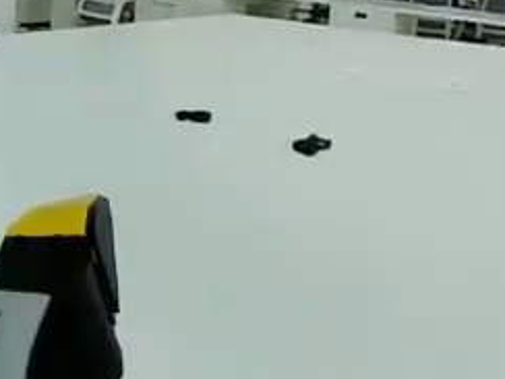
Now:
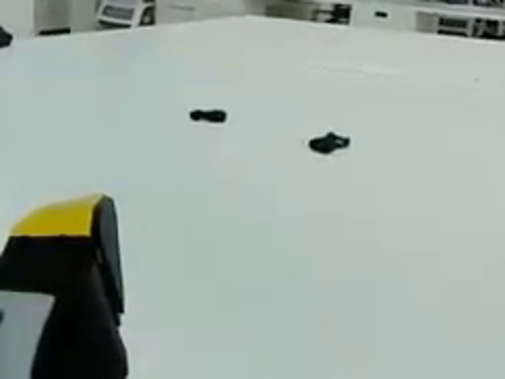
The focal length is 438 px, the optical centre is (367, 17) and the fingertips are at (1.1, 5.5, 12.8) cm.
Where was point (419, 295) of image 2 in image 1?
[406, 292]
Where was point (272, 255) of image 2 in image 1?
[263, 254]
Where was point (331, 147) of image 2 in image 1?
[313, 149]
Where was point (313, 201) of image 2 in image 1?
[302, 203]
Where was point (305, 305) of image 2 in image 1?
[297, 302]
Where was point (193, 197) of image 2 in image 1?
[183, 197]
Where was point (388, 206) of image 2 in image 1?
[374, 207]
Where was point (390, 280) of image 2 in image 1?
[378, 278]
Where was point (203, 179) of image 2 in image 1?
[191, 178]
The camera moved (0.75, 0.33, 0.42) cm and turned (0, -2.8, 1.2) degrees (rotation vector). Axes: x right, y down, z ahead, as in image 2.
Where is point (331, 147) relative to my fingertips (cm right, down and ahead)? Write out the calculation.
Same point in image 1: (313, 149)
Lens distortion: small
With the camera's turn undone = (313, 149) rotated by (0, 2.8, -1.2) degrees = (337, 149)
Disparity in x = 337 − 331 = 6 px, too small to triangulate
Depth ≈ 34.2 cm
Right of the camera ≈ -2.9 cm
Down from the camera ≈ 10.5 cm
From the fingertips = (right, down, depth) − fingertips = (-2.9, 10.5, 34.2) − (1.1, 5.5, 12.8) = (-4.0, 5.0, 21.4) cm
If I closed now, would that point be between the fingertips? no
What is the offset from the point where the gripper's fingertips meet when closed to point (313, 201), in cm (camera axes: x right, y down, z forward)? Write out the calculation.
Same point in image 1: (302, 203)
Lens distortion: too large to triangulate
Depth ≈ 25.0 cm
Right of the camera ≈ -3.3 cm
Down from the camera ≈ 11.3 cm
From the fingertips = (right, down, depth) − fingertips = (-3.3, 11.3, 25.0) − (1.1, 5.5, 12.8) = (-4.4, 5.8, 12.2) cm
If I closed now, would that point be between the fingertips? no
